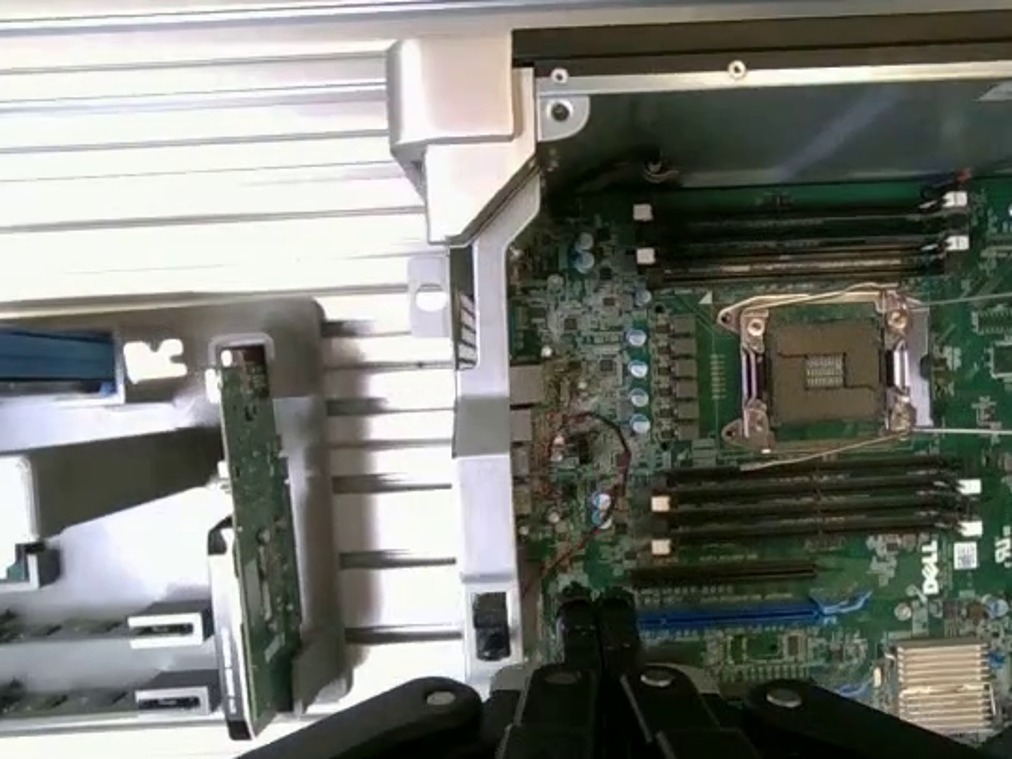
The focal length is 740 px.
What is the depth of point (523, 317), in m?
0.359
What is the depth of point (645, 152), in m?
0.298
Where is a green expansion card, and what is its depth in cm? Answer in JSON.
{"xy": [253, 566], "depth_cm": 31.0}
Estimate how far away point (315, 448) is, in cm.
37.7
